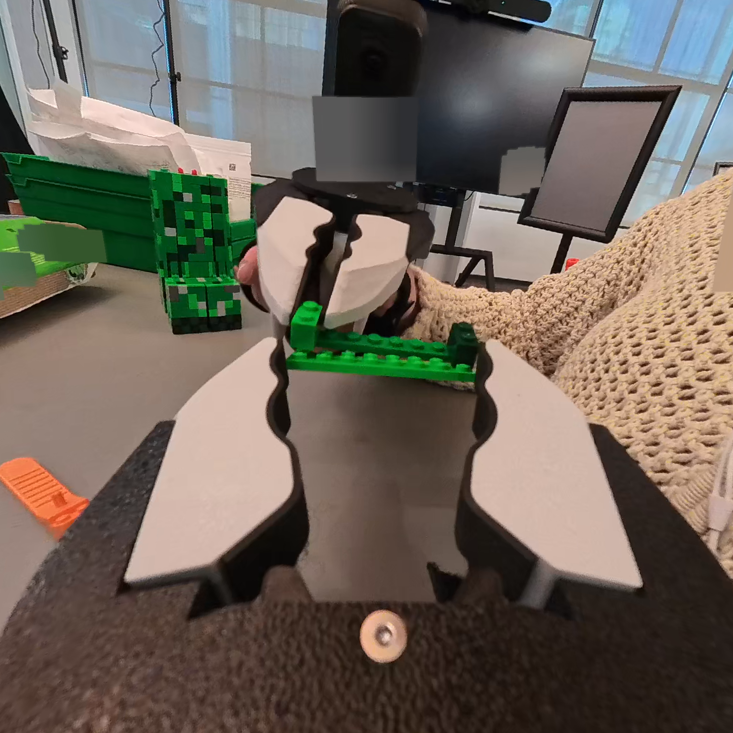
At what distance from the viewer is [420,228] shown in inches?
8.01

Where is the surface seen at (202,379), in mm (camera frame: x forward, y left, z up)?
(321, 133, -11)

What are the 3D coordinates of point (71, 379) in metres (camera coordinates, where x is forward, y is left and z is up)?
(0.299, 0.221, -0.011)

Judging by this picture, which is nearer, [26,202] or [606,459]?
[606,459]

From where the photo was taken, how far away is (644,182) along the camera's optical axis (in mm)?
3943

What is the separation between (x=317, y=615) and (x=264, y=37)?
448.7 cm

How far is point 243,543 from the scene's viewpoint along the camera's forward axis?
0.065 meters

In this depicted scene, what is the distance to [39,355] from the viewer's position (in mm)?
326

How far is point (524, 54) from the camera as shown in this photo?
2.399 meters

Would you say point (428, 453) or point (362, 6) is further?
point (428, 453)

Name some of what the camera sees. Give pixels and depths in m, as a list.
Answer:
- bright green brick (307,318): 0.130 m
- dark green brick (462,338): 0.132 m
- grey table (69,405): 0.270 m
- orange brick separator (42,495): 0.194 m
- long green plate assembly (382,358): 0.137 m
- knitted sleeve (666,380): 0.164 m

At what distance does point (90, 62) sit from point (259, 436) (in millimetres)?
4815

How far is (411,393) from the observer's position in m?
0.342

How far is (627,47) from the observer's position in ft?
11.189

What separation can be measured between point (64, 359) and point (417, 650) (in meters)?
0.378

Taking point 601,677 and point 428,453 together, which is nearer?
point 601,677

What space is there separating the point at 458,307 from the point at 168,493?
0.971ft

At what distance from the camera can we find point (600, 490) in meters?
0.072
